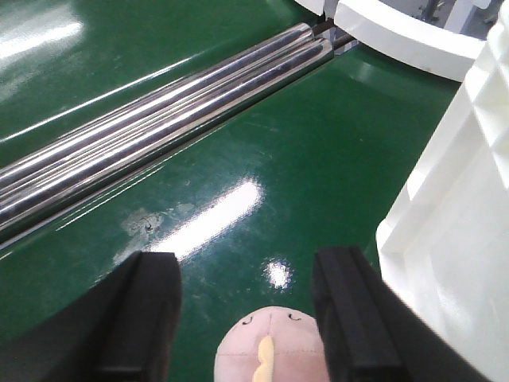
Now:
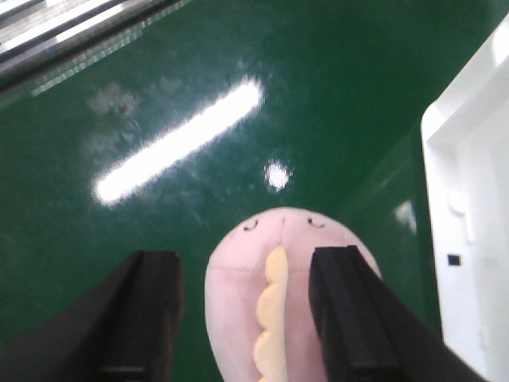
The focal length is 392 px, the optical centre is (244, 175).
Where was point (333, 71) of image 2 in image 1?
[308, 195]
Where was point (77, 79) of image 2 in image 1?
[111, 206]
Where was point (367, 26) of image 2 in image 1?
[332, 160]
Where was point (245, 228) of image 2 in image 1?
[243, 323]
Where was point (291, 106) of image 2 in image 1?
[277, 223]
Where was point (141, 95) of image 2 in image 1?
[162, 217]
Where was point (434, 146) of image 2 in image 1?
[386, 253]
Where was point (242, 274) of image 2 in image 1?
[241, 358]
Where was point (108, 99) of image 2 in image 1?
[137, 221]
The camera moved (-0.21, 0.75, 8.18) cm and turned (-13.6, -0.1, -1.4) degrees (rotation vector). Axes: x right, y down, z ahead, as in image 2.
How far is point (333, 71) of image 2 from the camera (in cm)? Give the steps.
Match in image 1: (308, 195)
Lens distortion: small
Corrected for the turn = (308, 195) rotated by (13.6, 0.1, 1.4) degrees = (310, 103)
Shift in y = 103 - 71 = 32 px
Pixels from centre = 103 - 175 = -72 px
Depth = (focal length * move down - pixels from centre * move ahead) / shift = (392 * 0.75 - (-72) * 8.18) / 32 = (294 - (-588.96)) / 32 = 882.96 / 32 = 27.6 cm
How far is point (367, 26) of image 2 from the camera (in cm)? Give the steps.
Match in image 1: (332, 160)
Lens distortion: small
Corrected for the turn = (332, 160) rotated by (13.6, 0.1, 1.4) degrees = (338, 66)
Shift in y = 66 - 26 = 40 px
Pixels from centre = 66 - 175 = -109 px
Depth = (focal length * move down - pixels from centre * move ahead) / shift = (392 * 0.75 - (-109) * 8.18) / 40 = (294 - (-891.62)) / 40 = 1185.62 / 40 = 29.6 cm
